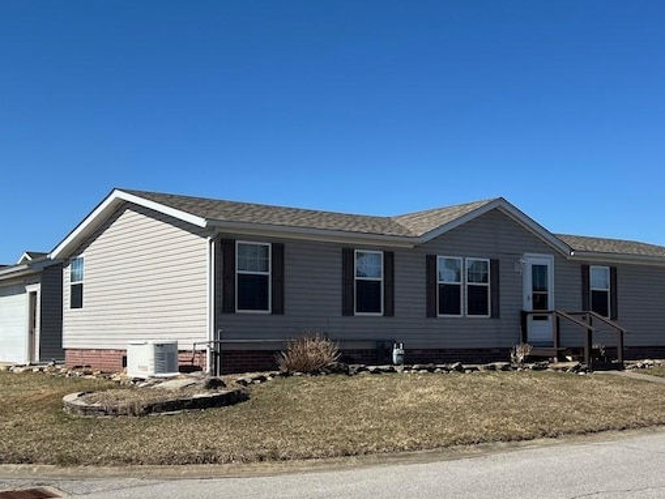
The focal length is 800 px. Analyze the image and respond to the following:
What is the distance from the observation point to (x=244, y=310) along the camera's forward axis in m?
17.7

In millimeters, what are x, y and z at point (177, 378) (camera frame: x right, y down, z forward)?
(-2970, 2460, 15323)

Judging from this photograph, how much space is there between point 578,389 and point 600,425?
3199mm

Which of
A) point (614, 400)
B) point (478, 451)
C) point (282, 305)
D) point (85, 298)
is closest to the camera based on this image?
point (478, 451)

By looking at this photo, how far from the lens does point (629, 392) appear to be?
16077 mm

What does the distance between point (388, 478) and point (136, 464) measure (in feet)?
10.8

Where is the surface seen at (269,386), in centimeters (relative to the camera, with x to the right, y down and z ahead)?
(-119, 260, 1524)

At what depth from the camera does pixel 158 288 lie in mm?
19282

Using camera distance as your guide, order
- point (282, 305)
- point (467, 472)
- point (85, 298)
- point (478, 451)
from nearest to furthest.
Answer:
point (467, 472) → point (478, 451) → point (282, 305) → point (85, 298)

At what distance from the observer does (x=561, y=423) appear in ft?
41.9

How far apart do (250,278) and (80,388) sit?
167 inches

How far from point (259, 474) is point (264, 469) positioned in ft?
0.98

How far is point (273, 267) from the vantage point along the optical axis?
712 inches

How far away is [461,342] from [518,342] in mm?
1964

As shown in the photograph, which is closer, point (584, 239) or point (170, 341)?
point (170, 341)

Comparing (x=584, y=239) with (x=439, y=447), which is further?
(x=584, y=239)

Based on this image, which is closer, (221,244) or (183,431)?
(183,431)

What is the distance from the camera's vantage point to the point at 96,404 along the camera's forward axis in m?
12.8

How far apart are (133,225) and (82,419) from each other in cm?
875

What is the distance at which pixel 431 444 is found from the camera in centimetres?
1106

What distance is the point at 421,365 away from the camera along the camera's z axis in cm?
1911

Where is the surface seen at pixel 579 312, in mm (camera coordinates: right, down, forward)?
(6764, 1736, 21854)

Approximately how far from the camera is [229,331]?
57.1 ft
